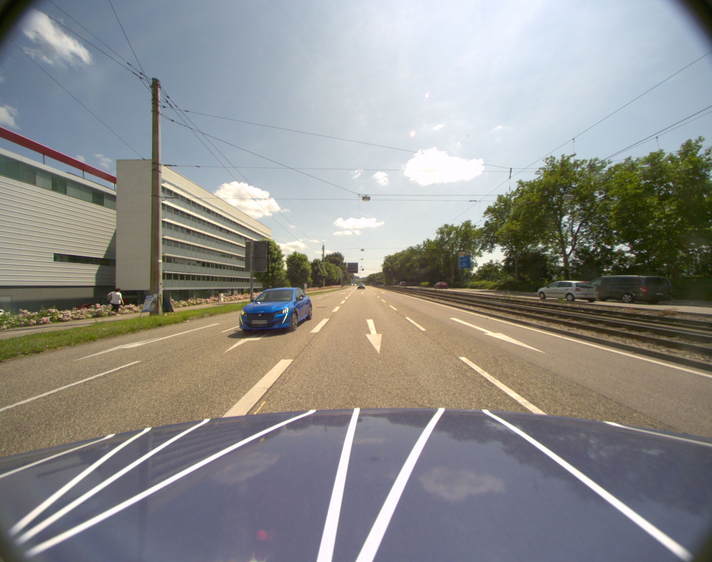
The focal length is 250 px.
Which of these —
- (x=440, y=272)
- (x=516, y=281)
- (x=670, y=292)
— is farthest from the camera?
(x=440, y=272)

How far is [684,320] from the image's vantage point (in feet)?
31.6

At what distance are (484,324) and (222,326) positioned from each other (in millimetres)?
10778

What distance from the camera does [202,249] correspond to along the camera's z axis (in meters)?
60.4

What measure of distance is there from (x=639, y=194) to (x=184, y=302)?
122ft

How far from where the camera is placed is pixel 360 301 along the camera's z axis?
73.6 feet

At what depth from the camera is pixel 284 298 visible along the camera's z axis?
35.2 ft

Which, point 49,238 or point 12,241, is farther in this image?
point 49,238

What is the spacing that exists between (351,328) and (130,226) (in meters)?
58.4

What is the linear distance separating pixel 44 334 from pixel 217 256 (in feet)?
210

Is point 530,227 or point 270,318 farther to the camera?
point 530,227

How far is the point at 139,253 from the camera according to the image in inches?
1854

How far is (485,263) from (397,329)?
69998 mm

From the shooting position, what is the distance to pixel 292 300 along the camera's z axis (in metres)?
8.87

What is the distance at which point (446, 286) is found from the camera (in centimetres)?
5082

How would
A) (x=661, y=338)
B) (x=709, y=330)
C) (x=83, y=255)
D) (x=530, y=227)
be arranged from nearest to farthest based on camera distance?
(x=661, y=338) → (x=709, y=330) → (x=530, y=227) → (x=83, y=255)

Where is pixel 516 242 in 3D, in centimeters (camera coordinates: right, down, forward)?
(2052, -535, 3226)

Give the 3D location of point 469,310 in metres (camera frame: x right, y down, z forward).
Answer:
(6.11, 1.45, 13.63)

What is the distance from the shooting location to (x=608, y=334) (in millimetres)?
7844

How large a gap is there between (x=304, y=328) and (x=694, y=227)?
2921 cm

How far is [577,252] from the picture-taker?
30289 millimetres

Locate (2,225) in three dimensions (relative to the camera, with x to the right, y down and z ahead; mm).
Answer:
(-55021, -9110, 38796)

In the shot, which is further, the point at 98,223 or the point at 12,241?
the point at 98,223
